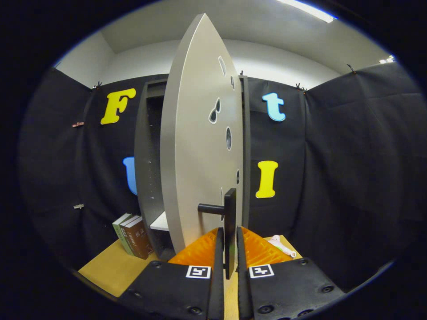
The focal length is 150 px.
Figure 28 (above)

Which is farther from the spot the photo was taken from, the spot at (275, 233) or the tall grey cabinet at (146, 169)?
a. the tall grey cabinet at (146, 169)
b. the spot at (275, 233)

b.

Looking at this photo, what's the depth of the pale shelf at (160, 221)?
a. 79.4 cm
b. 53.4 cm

b.

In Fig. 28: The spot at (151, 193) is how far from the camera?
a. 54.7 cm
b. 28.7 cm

a.

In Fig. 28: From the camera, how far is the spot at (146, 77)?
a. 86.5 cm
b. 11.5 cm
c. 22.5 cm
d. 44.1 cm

a.

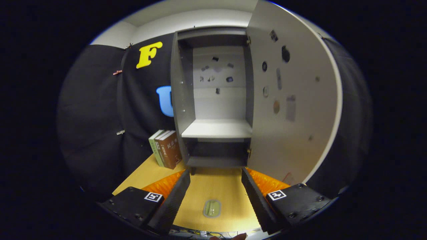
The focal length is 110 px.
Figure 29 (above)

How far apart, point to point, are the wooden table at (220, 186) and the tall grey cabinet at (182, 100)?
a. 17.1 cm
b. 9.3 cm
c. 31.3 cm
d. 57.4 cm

d.

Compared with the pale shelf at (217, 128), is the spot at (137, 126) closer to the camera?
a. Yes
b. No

b.

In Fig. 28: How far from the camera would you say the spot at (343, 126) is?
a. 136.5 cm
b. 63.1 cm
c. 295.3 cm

b.

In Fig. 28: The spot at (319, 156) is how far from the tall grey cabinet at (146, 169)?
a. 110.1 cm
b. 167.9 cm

a.

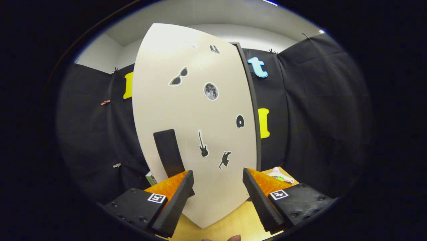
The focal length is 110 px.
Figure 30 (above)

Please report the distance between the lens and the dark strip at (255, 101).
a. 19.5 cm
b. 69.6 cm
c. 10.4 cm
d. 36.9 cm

d.

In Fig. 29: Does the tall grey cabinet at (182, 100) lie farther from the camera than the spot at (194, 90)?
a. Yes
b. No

b.

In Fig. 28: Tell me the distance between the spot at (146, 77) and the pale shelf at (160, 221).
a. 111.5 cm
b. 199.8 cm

a.

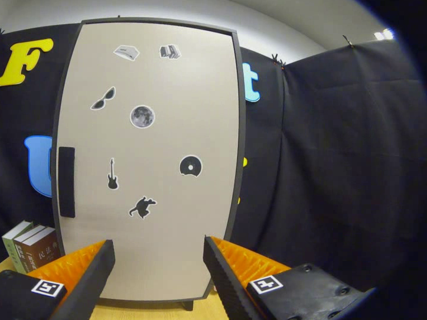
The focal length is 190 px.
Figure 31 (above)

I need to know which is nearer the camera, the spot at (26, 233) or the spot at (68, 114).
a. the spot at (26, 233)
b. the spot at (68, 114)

b.

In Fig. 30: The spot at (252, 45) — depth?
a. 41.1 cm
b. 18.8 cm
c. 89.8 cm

c.

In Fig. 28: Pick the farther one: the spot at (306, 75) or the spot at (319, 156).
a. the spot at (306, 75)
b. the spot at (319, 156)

a.

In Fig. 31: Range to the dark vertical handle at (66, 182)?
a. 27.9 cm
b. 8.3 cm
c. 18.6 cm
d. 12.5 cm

a.

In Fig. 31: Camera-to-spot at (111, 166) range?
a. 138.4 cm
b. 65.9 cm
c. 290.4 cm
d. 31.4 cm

d.

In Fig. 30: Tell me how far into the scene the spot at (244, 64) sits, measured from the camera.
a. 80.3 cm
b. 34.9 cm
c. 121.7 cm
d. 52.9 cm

b.

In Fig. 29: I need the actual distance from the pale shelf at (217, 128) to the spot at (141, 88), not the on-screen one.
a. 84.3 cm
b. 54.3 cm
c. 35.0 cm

a.

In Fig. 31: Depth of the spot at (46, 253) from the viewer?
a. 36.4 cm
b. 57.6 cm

a.

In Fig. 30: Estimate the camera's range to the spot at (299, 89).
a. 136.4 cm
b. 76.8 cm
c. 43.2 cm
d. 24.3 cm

b.

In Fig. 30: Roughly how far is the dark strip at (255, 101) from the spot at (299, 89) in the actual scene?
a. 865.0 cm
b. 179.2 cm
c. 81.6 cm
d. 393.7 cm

c.

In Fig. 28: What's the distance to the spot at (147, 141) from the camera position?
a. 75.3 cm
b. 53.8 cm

b.

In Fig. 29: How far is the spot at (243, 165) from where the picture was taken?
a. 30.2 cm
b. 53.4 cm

b.

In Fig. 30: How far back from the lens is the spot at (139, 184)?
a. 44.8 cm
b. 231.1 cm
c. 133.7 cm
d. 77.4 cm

d.

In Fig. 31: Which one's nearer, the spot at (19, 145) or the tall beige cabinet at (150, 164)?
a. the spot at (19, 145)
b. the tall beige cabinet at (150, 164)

b.

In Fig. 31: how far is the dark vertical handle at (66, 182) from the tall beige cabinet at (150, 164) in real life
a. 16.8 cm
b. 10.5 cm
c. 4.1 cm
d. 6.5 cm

a.

